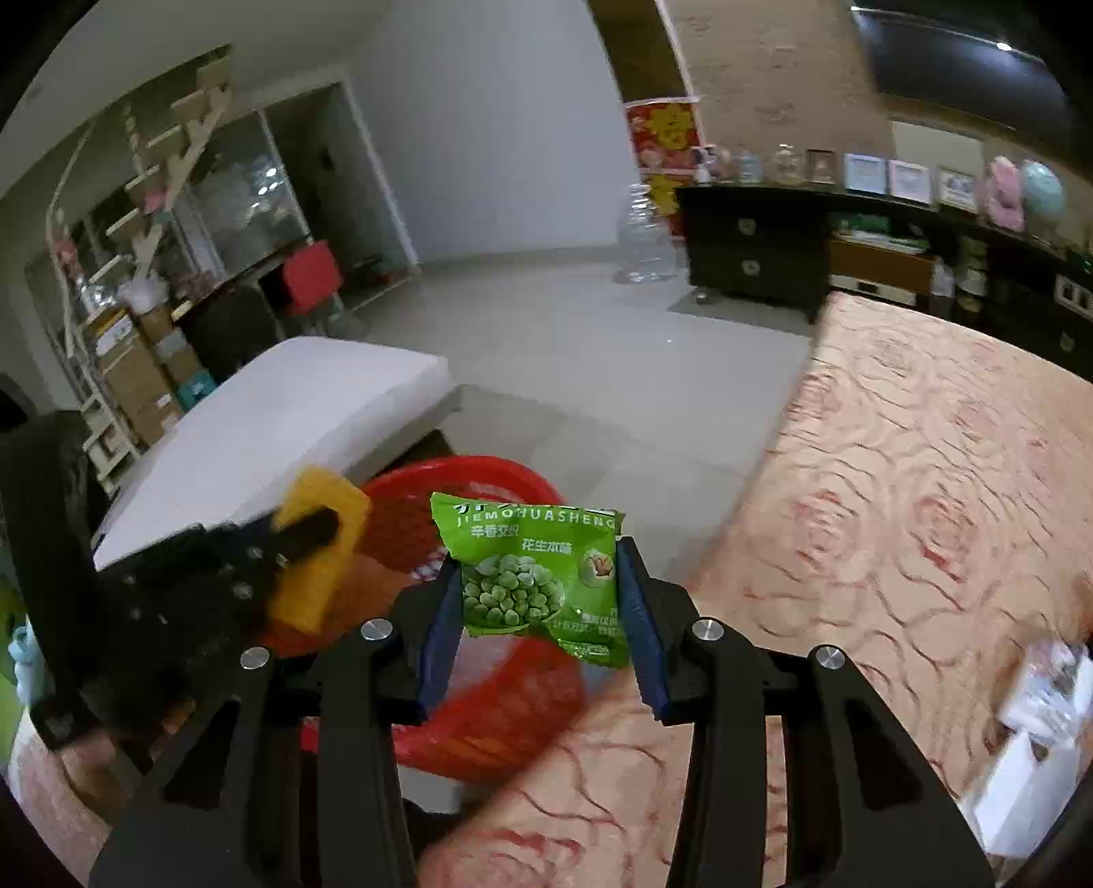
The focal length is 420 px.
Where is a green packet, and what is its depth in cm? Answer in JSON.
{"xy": [537, 565], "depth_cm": 11.1}
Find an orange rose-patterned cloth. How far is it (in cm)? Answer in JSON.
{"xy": [852, 522], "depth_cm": 21.6}
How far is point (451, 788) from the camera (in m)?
0.444
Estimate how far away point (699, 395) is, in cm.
102.3
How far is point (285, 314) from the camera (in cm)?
196.5
